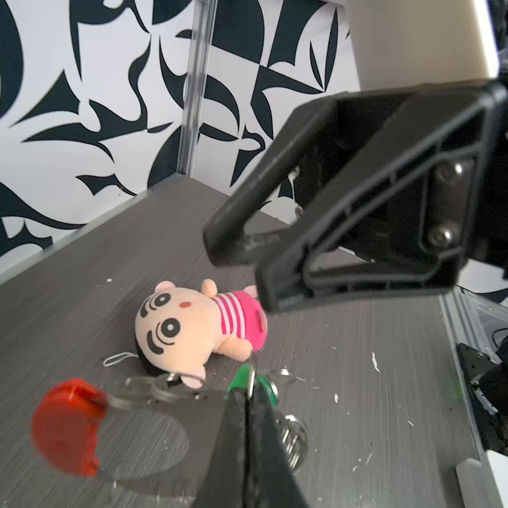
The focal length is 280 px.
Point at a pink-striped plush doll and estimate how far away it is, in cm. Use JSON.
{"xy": [189, 323], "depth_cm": 33.7}
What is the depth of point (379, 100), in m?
0.107
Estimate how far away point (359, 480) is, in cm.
34.4
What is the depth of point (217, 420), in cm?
10.2
